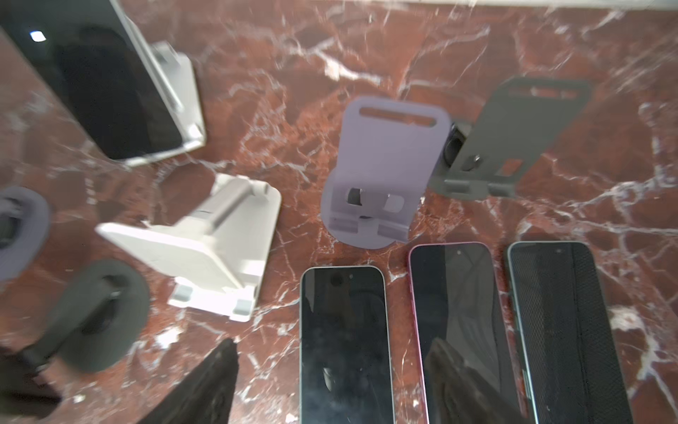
Going straight from the empty dark-grey stand seen at 514,135 to the pink-rim phone seen at 458,312 covers 13.2 centimeters.
In the real scene, the empty purple stand seen at 381,172 and the dark stand seen at 106,308 are separated by 25.2 centimeters, point to point.
In this image, the depth of the blue-rim phone seen at 346,352 is roughly 19.2 centimeters.
Point 295,203 and the blue-rim phone seen at 346,352 sit about 12.9 centimeters from each other.
